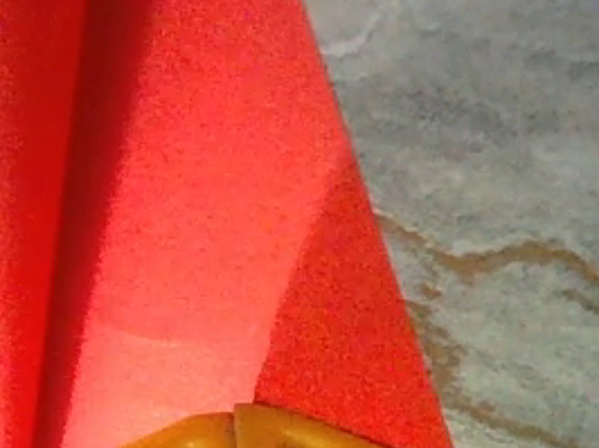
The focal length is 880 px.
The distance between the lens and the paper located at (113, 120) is 8.1 cm.
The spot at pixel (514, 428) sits 7.2 cm from the camera.
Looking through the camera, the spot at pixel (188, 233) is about 8.3 cm away.
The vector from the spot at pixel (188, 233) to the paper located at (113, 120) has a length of 1.3 cm.
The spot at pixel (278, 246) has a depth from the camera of 7.7 cm.
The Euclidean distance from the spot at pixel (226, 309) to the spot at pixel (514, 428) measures 2.9 cm.
